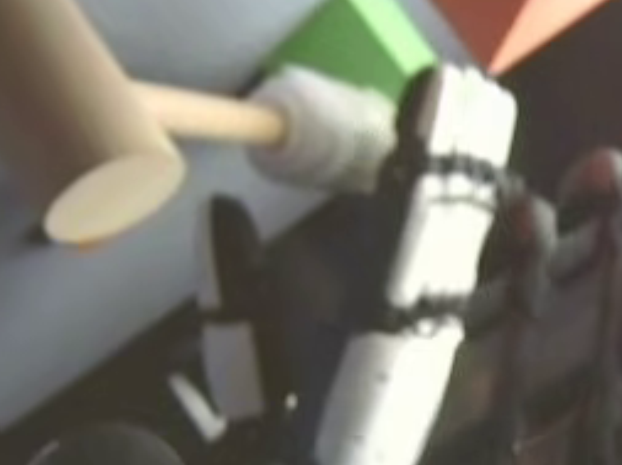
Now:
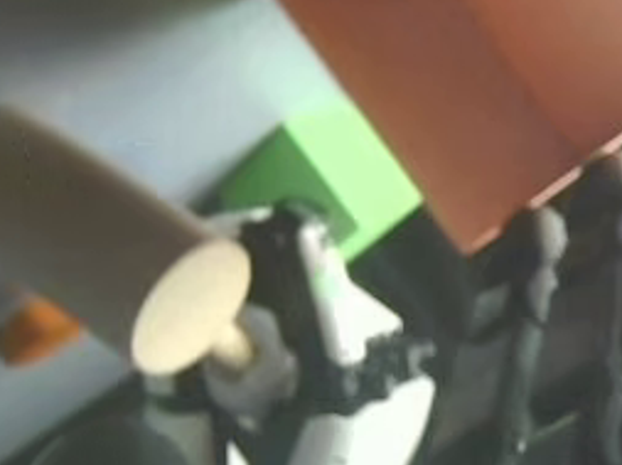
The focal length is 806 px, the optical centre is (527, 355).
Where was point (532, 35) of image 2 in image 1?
out of view
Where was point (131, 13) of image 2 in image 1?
out of view
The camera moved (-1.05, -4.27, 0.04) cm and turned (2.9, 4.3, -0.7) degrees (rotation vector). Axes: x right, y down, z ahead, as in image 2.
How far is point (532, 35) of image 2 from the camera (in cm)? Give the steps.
In image 1: out of view, so can't triangulate
Estimated depth ≈ 16.9 cm
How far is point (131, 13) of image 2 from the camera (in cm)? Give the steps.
In image 1: out of view, so can't triangulate
Estimated depth ≈ 21.3 cm
